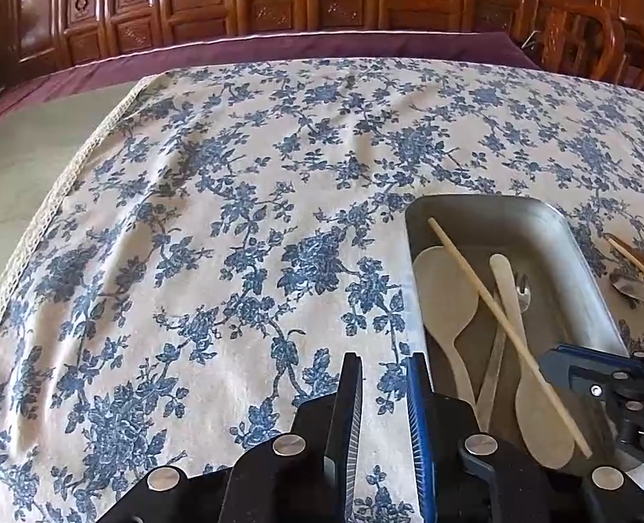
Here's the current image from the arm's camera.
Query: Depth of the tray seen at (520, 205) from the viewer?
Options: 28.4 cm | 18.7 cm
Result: 28.4 cm
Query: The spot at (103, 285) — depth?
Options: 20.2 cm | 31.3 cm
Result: 31.3 cm
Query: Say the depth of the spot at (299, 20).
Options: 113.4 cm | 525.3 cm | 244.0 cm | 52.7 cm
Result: 113.4 cm
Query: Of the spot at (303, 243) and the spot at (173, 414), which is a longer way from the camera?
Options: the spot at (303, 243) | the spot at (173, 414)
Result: the spot at (303, 243)
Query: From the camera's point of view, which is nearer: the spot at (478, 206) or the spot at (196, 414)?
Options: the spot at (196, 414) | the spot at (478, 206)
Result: the spot at (196, 414)
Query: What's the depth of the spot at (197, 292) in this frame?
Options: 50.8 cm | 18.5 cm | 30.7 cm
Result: 30.7 cm
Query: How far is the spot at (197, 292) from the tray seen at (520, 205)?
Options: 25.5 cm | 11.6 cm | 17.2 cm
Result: 25.5 cm
